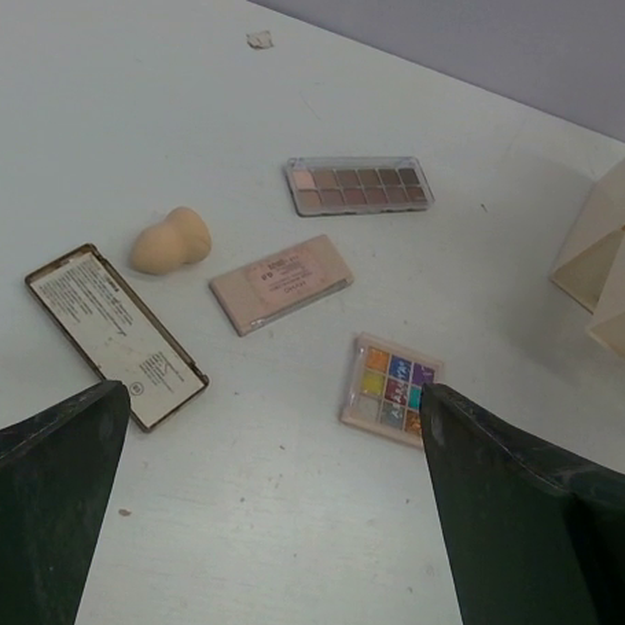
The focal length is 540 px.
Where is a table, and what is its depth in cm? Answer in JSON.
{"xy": [26, 124], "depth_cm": 40.0}
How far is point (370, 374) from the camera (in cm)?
39.5
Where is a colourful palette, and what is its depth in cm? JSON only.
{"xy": [392, 386], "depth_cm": 39.7}
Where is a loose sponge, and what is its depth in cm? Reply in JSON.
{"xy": [169, 242], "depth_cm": 36.1}
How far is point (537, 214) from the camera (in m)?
0.529
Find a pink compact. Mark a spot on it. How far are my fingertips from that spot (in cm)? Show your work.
Where the fingertips would meet: pixel (271, 395), depth ≈ 14.9 cm
Pink compact: pixel (280, 283), depth ≈ 39.8 cm
Forward = object depth - fingertip depth = 39.8 - 14.9 = 24.9 cm
Right of the fingertips ≈ -0.2 cm
Down from the fingertips ≈ -5.4 cm
Distance = √(forward² + right² + down²) = √(24.9² + (-0.2)² + (-5.4)²) = 25.5 cm
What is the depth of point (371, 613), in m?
0.332
